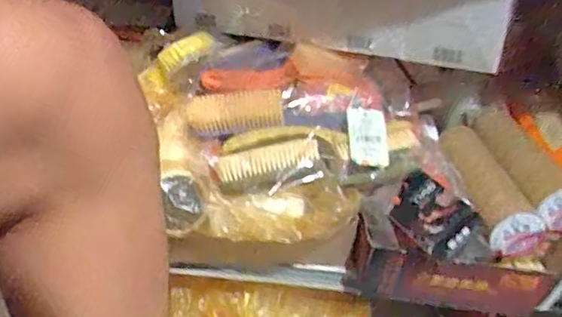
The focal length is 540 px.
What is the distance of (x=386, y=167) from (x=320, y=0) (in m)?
0.202

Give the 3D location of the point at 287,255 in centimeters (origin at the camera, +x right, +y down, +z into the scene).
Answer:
(0.7, 11.0, 61.2)

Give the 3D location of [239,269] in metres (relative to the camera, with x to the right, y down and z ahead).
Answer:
(-0.047, 0.128, 0.618)

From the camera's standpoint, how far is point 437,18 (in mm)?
583

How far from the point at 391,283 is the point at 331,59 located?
271 millimetres

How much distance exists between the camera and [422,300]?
60.8 centimetres

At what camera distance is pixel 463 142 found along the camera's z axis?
2.011 feet

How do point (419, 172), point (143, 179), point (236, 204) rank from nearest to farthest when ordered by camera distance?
point (143, 179) → point (236, 204) → point (419, 172)

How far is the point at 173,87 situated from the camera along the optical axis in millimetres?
612

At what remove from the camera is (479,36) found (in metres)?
0.578

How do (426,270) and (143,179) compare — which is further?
(426,270)

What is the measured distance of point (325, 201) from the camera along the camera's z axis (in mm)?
531

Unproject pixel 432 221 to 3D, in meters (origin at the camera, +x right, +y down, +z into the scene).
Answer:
(0.148, 0.061, 0.525)

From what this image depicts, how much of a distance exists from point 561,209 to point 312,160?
280 mm

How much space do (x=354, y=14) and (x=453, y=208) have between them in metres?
0.244

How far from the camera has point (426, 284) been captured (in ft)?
1.900

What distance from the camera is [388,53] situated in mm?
621

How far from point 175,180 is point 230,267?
0.477 feet

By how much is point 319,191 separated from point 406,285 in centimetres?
14.8

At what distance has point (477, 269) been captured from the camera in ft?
1.805

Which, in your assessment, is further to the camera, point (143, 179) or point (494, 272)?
point (494, 272)

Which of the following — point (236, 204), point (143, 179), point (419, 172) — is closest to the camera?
point (143, 179)
